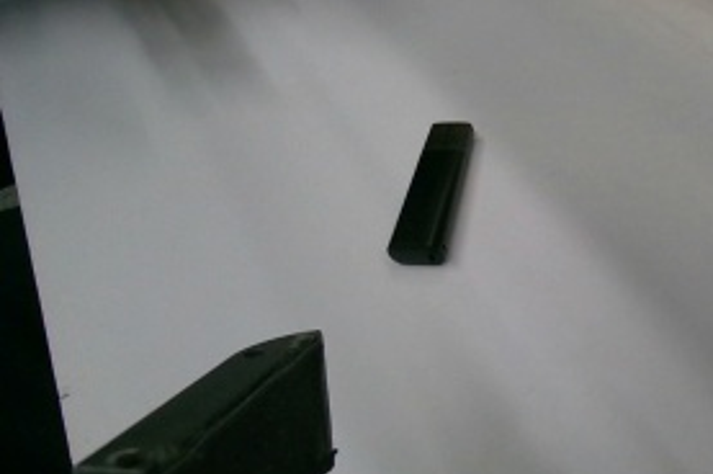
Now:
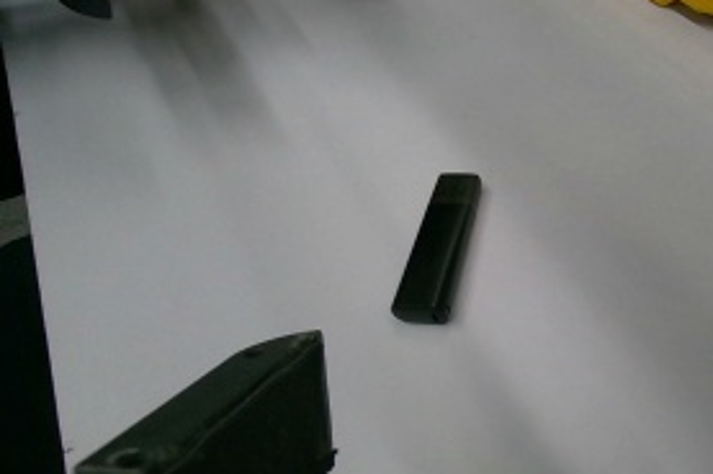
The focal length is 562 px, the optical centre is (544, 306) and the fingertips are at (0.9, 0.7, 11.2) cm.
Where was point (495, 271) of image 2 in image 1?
[490, 215]
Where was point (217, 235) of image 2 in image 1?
[211, 191]
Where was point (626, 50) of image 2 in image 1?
[615, 7]
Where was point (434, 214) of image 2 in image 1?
[429, 160]
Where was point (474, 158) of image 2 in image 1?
[465, 110]
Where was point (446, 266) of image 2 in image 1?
[441, 208]
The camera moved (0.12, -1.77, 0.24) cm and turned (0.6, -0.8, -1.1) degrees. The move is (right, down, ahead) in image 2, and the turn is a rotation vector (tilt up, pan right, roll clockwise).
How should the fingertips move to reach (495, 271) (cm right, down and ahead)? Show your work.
In image 1: (490, 215)
Lens distortion: small
Without the rotation = (490, 215) rotated by (-0.6, 0.8, 1.1) degrees = (500, 220)
Shift in y = 220 − 271 = -51 px
Pixels from centre = 220 − 306 = -86 px
Depth = (focal length × move down − pixels from centre × move ahead) ÷ shift = (562 × (-1.77) − (-86) × 0.24) ÷ (-51) = (-994.74 − (-20.64)) ÷ (-51) = -974.1 ÷ (-51) = 19.1 cm
Right of the camera = (x − centre x) × depth ÷ focal length = (495 − 544) × 19.1 ÷ 562 = -1.7 cm
Down from the camera = (y − centre y) × depth ÷ focal length = (271 − 306) × 19.1 ÷ 562 = -1.2 cm
From the fingertips = (right, down, depth) − fingertips = (-1.7, -1.2, 19.1) − (0.9, 0.7, 11.2) = (-2.6, -1.9, 7.9) cm
Would the fingertips close on that exact spot? no
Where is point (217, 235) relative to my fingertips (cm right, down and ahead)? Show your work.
In image 1: (211, 191)
Lens distortion: small
Without the rotation = (211, 191) rotated by (-0.6, 0.8, 1.1) degrees = (224, 192)
Shift in y = 192 − 235 = -43 px
Pixels from centre = 192 − 306 = -114 px
Depth = (focal length × move down − pixels from centre × move ahead) ÷ shift = (562 × (-1.77) − (-114) × 0.24) ÷ (-43) = (-994.74 − (-27.36)) ÷ (-43) = -967.38 ÷ (-43) = 22.5 cm
Right of the camera = (x − centre x) × depth ÷ focal length = (217 − 544) × 22.5 ÷ 562 = -13.1 cm
Down from the camera = (y − centre y) × depth ÷ focal length = (235 − 306) × 22.5 ÷ 562 = -2.8 cm
From the fingertips = (right, down, depth) − fingertips = (-13.1, -2.8, 22.5) − (0.9, 0.7, 11.2) = (-14.0, -3.5, 11.3) cm
Would the fingertips close on that exact spot? no
